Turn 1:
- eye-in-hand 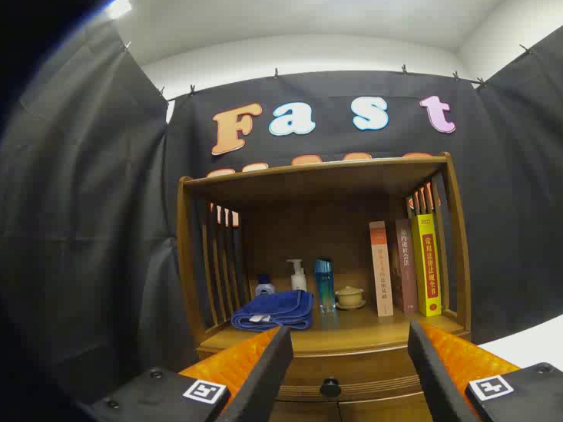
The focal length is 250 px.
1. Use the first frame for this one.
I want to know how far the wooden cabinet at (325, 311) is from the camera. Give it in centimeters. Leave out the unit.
77.6
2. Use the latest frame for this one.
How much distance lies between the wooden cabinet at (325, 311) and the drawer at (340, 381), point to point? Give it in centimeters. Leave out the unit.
37.4
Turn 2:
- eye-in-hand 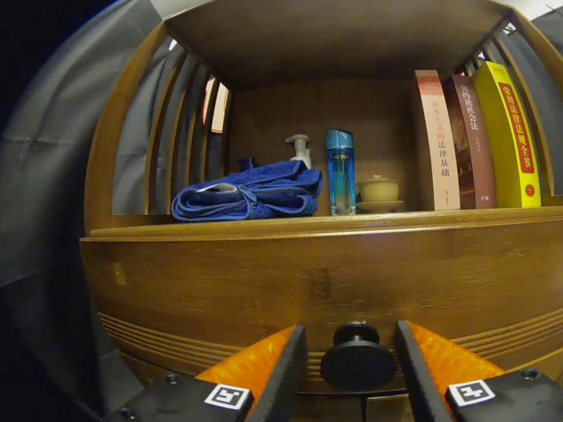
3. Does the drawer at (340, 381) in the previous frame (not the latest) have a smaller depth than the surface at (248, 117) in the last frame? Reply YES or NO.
YES
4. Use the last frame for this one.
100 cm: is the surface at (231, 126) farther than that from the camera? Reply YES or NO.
NO
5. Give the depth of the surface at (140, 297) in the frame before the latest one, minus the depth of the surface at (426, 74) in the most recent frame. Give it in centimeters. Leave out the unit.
75.1
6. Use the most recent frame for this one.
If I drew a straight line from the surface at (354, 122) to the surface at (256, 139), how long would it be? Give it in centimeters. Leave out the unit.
23.7
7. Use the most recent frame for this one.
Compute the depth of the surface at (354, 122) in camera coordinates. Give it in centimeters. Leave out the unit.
53.5
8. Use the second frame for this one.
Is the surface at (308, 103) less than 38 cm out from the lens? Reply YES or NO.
NO
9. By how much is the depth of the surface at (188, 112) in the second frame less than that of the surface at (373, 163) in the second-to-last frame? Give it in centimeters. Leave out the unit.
8.6
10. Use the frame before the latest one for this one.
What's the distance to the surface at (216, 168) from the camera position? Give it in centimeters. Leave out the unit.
151.2
